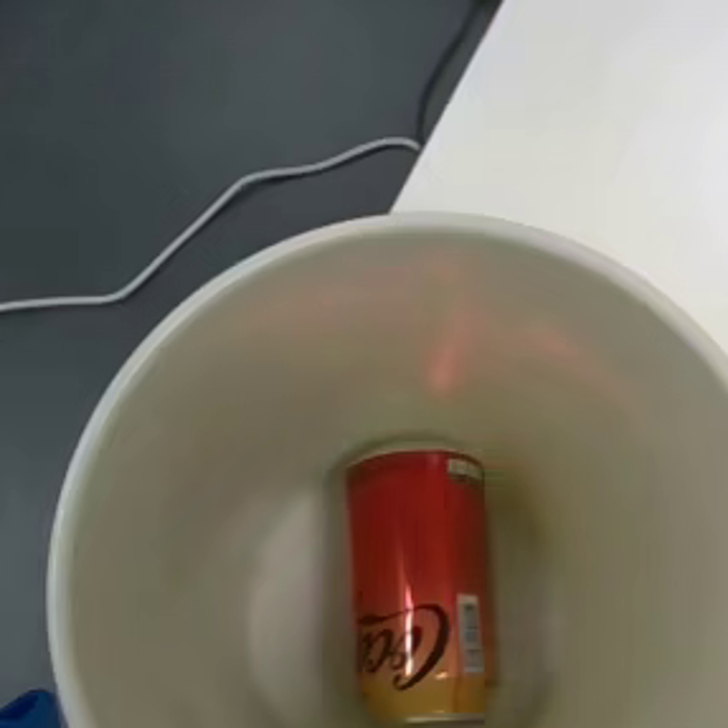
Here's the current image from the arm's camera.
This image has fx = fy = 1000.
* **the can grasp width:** 6.1 cm
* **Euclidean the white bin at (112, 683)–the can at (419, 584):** 17.2 cm
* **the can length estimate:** 11.8 cm
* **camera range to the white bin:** 27.5 cm
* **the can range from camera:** 42.6 cm
